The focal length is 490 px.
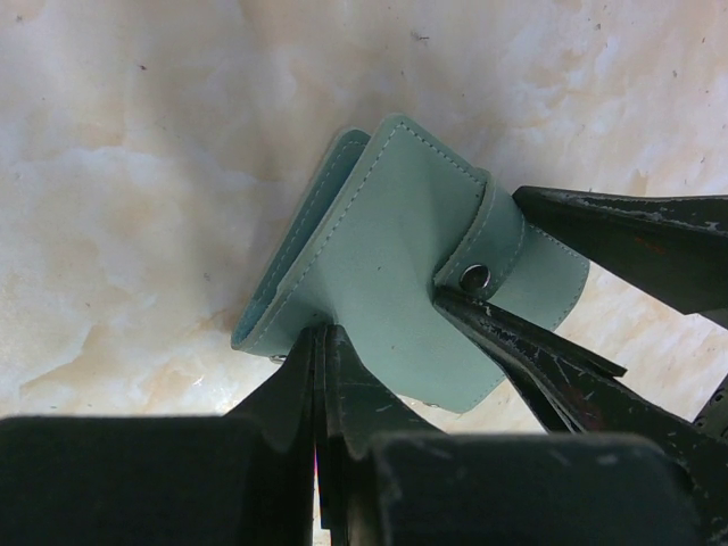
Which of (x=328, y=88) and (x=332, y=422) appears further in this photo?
(x=328, y=88)

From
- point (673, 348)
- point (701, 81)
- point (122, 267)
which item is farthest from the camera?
point (673, 348)

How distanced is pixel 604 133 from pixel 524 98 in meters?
0.044

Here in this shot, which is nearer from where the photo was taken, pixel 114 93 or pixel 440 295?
pixel 114 93

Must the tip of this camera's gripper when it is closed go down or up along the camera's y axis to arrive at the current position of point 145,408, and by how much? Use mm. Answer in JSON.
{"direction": "down", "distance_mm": 23}

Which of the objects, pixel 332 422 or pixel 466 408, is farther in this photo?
pixel 466 408

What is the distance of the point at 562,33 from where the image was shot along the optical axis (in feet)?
0.519

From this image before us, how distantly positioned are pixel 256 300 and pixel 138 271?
0.035m

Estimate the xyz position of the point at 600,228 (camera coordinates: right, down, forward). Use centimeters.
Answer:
(6.5, -1.2, 14.0)

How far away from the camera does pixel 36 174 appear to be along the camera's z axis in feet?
0.349

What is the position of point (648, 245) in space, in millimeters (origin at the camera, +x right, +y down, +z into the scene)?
(73, -7, 132)

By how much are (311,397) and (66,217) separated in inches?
2.96

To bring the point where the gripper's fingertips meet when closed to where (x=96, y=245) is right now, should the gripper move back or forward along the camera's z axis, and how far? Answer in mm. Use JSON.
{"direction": "back", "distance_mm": 29}

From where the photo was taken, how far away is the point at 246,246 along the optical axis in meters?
0.139

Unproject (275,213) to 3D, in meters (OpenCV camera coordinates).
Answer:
(-0.025, -0.017, 0.139)

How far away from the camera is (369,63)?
5.22 inches

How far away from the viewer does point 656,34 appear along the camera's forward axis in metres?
0.177

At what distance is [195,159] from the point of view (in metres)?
0.122

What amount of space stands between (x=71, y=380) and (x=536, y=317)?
0.151 meters

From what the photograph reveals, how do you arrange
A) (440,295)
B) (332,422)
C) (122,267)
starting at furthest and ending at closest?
(440,295) → (122,267) → (332,422)

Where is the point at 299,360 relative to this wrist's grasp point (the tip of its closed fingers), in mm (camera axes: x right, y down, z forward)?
(-3, 1, -36)

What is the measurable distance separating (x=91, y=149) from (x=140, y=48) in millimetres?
26

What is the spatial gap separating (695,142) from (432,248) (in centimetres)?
14.3

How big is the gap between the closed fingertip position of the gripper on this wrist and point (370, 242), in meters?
0.033

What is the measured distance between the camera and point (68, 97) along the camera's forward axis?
0.103 m

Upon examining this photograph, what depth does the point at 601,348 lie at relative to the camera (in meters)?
0.255

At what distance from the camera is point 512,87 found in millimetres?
158
